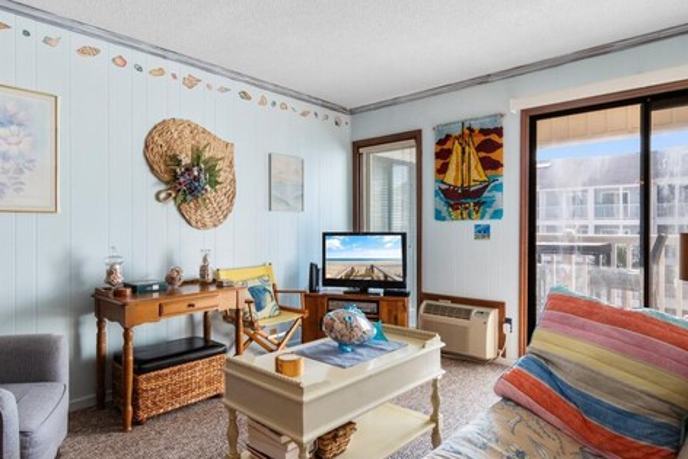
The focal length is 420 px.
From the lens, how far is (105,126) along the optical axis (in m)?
2.73

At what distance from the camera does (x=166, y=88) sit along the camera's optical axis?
3041 mm

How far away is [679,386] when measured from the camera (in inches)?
50.6

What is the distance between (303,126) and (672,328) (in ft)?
11.1

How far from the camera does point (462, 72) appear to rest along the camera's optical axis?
3.58 metres

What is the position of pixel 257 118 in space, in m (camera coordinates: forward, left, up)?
(3.70, 0.79, 1.00)

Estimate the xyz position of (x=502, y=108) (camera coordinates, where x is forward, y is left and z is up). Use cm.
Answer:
(361, -133, 103)

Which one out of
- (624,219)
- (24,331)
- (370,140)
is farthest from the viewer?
(370,140)

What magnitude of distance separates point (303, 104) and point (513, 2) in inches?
86.1

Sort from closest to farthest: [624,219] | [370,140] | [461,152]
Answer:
[624,219]
[461,152]
[370,140]

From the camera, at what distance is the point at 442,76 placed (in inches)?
145

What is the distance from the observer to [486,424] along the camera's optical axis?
1372 millimetres

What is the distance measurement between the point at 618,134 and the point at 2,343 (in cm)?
413

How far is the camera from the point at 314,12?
250 centimetres

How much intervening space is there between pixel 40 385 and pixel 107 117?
1.76m

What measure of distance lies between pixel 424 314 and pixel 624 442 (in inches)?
103

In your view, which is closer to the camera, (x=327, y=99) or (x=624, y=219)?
(x=624, y=219)

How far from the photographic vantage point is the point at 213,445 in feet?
7.26

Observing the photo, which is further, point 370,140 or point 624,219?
point 370,140

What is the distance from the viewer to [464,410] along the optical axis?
2711 millimetres

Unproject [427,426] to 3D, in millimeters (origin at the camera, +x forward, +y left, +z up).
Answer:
(2059, -400, -954)

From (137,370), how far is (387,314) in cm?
200

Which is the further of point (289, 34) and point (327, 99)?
point (327, 99)
